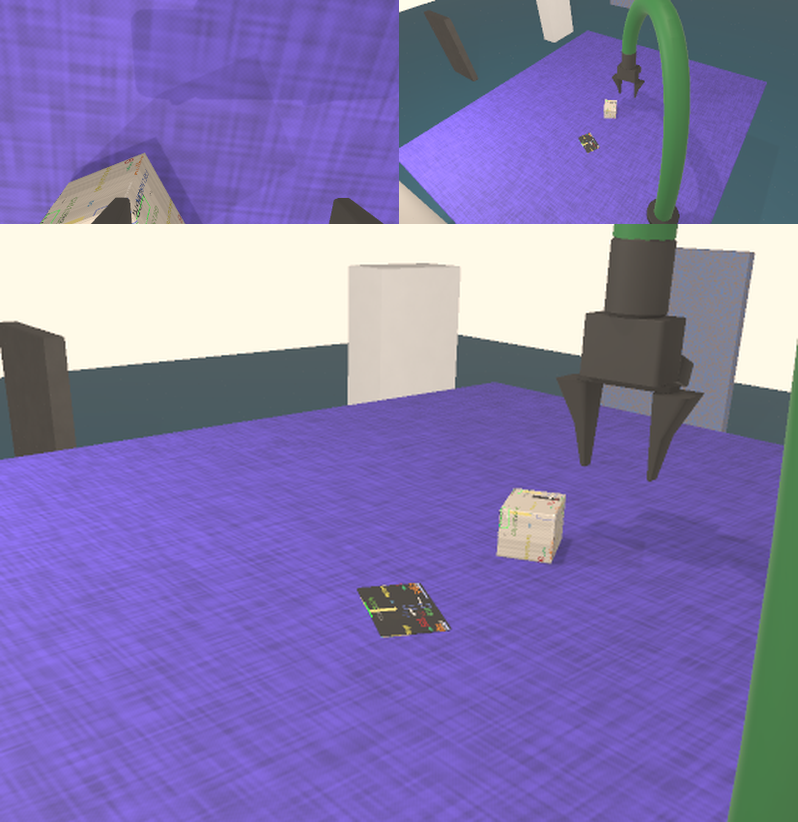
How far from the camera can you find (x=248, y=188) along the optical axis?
0.171m

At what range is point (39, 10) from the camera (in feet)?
0.444

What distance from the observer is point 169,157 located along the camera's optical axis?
163mm

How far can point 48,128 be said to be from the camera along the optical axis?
156mm

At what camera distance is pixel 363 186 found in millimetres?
171

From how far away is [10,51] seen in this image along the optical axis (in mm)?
142

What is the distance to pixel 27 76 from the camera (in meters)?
0.147

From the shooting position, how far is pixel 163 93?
15.0 cm

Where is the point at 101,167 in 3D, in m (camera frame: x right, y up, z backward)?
(-0.056, -0.032, -0.165)

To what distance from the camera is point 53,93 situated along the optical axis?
0.150 metres
